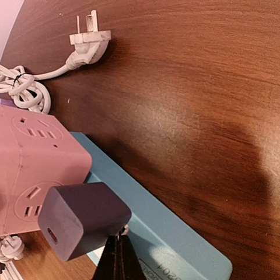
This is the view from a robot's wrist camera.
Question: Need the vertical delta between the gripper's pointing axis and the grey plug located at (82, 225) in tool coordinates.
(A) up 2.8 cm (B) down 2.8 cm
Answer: (A)

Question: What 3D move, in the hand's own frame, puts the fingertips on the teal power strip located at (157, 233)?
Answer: right 2.0 cm / up 1.0 cm / back 0.1 cm

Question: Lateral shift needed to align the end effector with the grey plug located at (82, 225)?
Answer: left 1.4 cm

